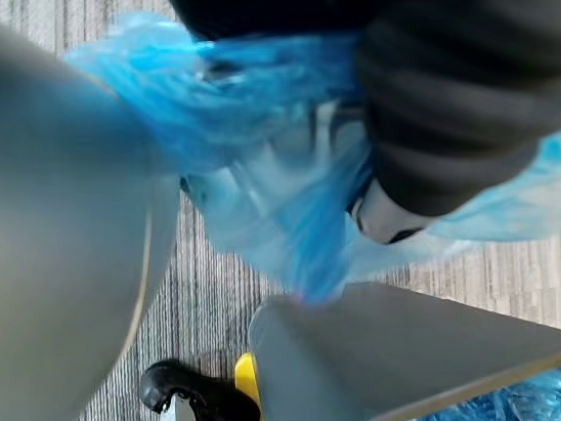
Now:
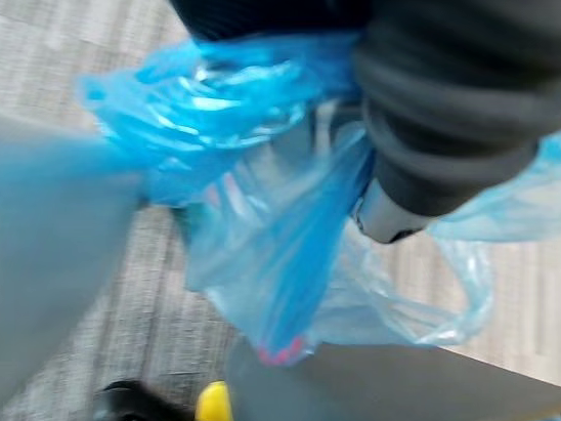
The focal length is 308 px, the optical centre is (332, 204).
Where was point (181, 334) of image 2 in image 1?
[205, 316]
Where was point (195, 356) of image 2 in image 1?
[222, 334]
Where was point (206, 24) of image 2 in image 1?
on the gripper
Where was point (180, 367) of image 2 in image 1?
[211, 344]
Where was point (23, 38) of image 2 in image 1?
out of view
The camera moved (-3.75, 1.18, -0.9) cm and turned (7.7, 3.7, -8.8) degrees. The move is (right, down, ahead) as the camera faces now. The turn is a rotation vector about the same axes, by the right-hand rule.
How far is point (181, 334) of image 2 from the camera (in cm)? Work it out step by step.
Same point in image 1: (205, 316)
Lens distortion: small
With the camera's turn undone = (205, 316) rotated by (-7.7, -3.7, 8.8) degrees = (152, 345)
Disparity in x = 152 − 181 = -29 px
Pixels from centre = 152 − 332 = -180 px
Depth = (focal length × move right − pixels from centre × move ahead) / disparity = (308 × (-3.75) − (-180) × (-0.9)) / (-29) = (-1155 − 162) / (-29) = -1317 / (-29) = 45.4 cm
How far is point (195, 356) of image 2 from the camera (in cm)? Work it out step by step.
Same point in image 1: (222, 334)
Lens distortion: small
With the camera's turn undone = (222, 334) rotated by (-7.7, -3.7, 8.8) degrees = (167, 368)
Disparity in x = 167 − 195 = -28 px
Pixels from centre = 167 − 332 = -165 px
Depth = (focal length × move right − pixels from centre × move ahead) / disparity = (308 × (-3.75) − (-165) × (-0.9)) / (-28) = (-1155 − 148.5) / (-28) = -1303.5 / (-28) = 46.6 cm
